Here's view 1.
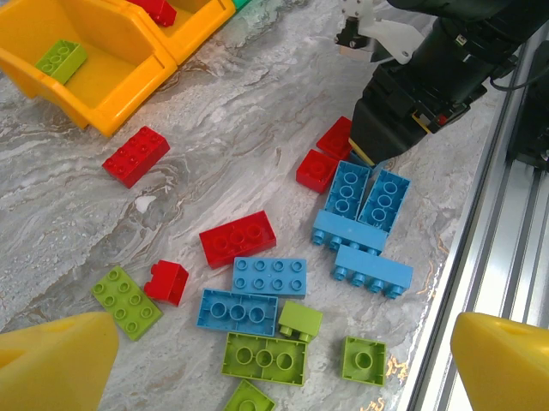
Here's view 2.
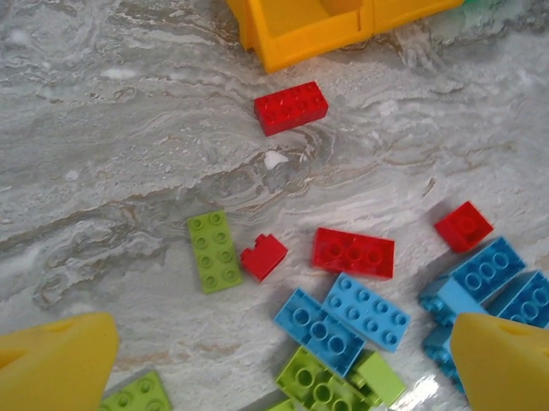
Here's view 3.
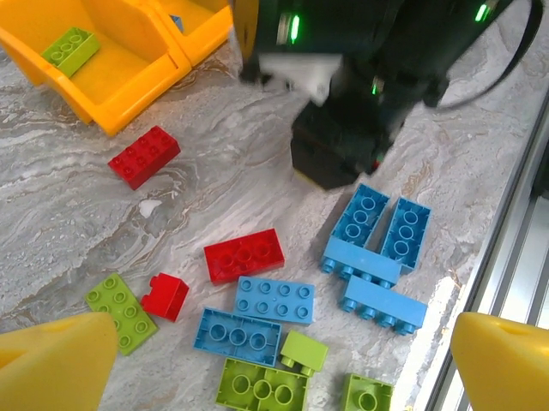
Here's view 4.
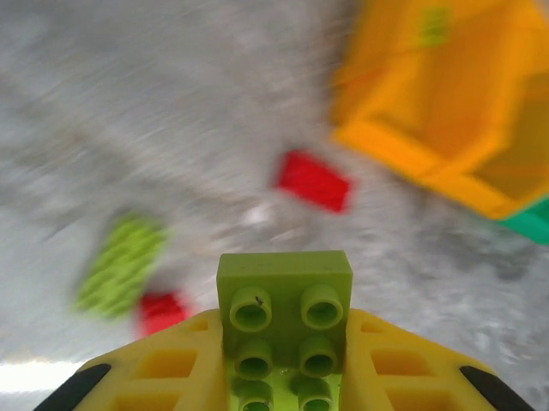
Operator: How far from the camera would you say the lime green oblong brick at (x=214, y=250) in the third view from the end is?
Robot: 0.27 meters
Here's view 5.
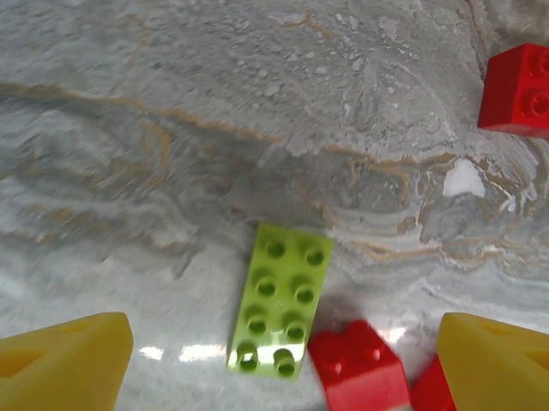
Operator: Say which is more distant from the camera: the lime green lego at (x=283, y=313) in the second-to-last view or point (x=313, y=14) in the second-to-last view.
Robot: Point (x=313, y=14) in the second-to-last view
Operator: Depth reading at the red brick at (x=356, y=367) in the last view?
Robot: 0.13 meters
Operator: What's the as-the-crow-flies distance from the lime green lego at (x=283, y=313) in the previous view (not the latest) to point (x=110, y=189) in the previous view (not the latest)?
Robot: 0.17 meters
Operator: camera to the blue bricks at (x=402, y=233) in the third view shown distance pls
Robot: 0.31 meters
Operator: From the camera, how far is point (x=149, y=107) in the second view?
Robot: 0.32 meters
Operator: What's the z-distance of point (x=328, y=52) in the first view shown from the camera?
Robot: 0.44 meters
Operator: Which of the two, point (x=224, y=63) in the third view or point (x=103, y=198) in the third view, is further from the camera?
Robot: Point (x=224, y=63) in the third view
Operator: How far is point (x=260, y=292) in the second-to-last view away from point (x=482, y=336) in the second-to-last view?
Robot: 0.46 meters
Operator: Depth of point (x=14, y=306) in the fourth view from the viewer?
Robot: 0.19 meters
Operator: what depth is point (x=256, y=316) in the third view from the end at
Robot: 0.27 meters
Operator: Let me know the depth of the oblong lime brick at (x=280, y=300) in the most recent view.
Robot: 0.14 meters
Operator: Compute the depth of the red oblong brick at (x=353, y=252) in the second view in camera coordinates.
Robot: 0.27 meters
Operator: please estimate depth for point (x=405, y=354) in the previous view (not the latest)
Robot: 0.07 meters
